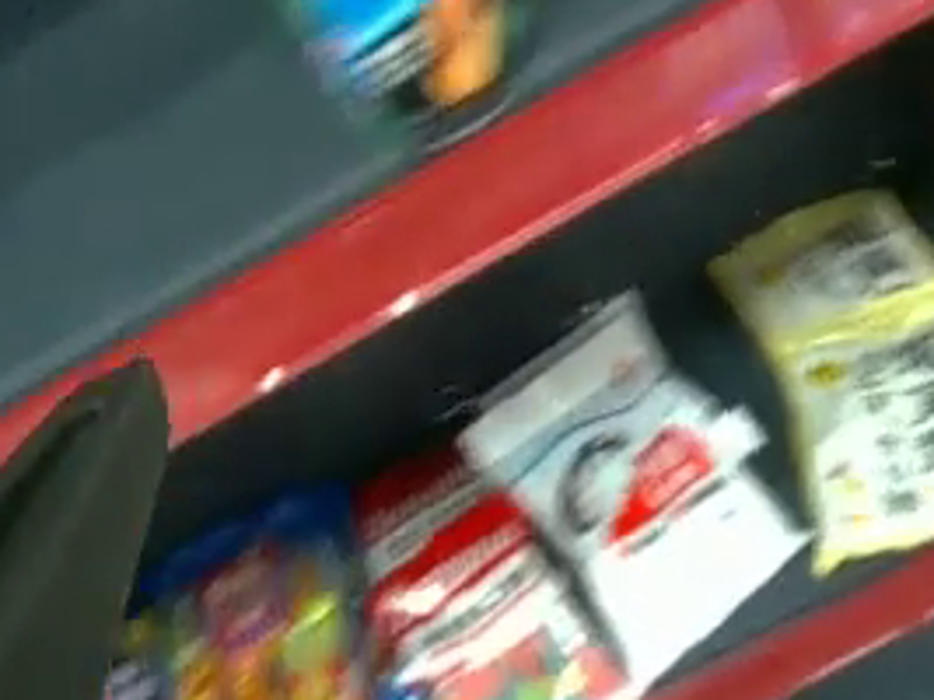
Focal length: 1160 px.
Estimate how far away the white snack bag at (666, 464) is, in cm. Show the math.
Actual span ≈ 15.1 cm
Opposite edges: (556, 548), (737, 411)
Span in pixels = sqrt((737 - 556)^2 + (548 - 411)^2) = 227 px
Depth = focal length * actual span / span in pixels = 1160 * 15.1 / 227 = 77.2 cm
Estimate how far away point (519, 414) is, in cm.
80.1
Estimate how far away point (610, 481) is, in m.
0.755
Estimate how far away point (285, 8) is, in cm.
50.1
